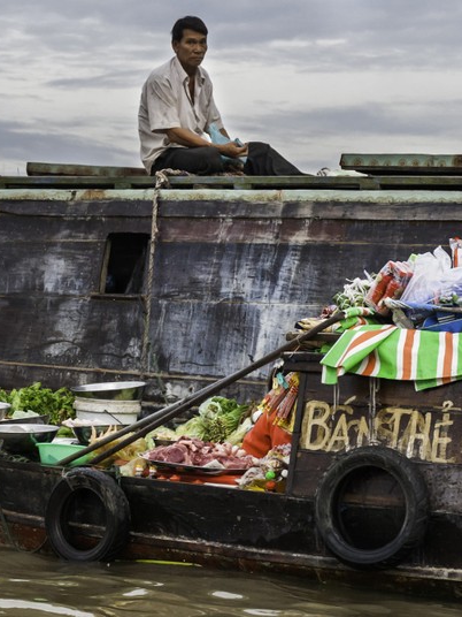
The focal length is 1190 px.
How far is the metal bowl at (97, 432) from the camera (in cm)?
757.0
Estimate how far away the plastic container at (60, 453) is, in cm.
735.2
